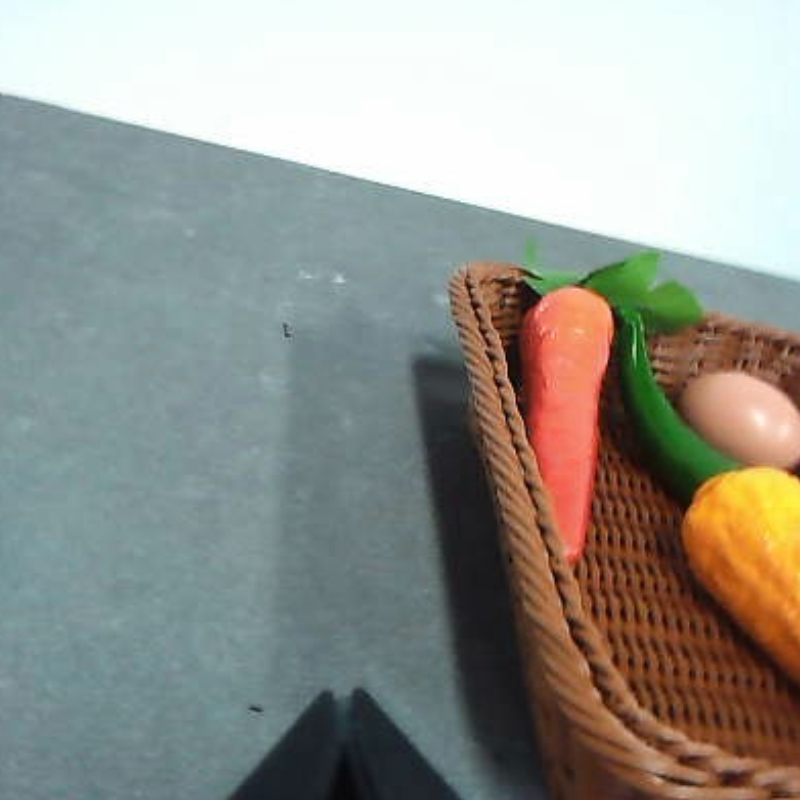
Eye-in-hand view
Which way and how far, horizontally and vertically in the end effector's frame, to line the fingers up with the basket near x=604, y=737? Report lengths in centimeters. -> The in-plane displacement from the gripper axis to the basket near x=604, y=737 amounts to 5.7 centimeters right and 5.4 centimeters down.
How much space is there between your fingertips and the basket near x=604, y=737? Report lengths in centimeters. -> The gap is 10.7 centimeters.
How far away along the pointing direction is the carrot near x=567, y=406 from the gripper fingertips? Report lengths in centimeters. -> It's 25.5 centimeters.
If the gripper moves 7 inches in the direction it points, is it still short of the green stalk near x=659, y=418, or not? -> yes
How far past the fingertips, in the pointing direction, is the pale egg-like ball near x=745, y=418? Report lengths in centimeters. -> About 29.7 centimeters.
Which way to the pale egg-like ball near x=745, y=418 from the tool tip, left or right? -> Right for the pale egg-like ball near x=745, y=418.
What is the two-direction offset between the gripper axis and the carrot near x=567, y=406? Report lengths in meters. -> To center the carrot near x=567, y=406 on the tool axis, the gripper moves 0.088 meters right and 0.027 meters down.
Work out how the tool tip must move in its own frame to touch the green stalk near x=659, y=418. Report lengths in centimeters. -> It's 13.9 centimeters right, 4.3 centimeters down and 29.5 centimeters forward in the gripper's frame.
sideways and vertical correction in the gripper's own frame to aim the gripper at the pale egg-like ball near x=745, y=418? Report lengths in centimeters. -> Go 17.8 centimeters right and 4.4 centimeters down.
